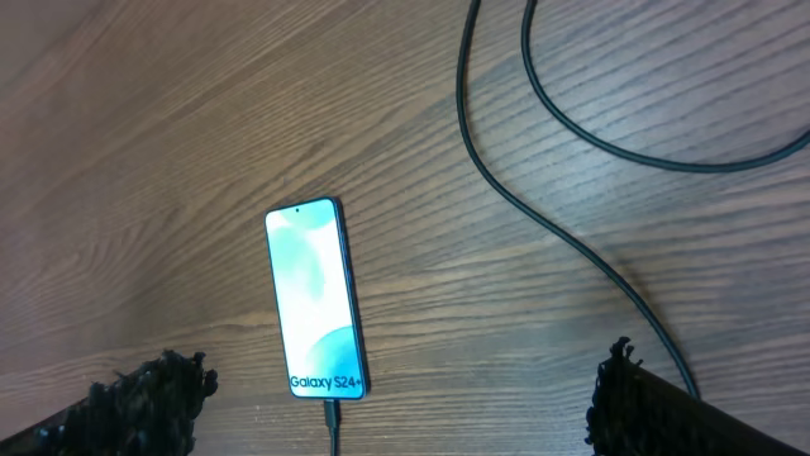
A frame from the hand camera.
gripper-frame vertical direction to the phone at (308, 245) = down
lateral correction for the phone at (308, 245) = left
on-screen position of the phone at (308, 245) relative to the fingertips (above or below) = above
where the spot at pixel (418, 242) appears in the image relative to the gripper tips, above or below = above
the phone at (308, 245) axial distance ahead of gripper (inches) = 8.8
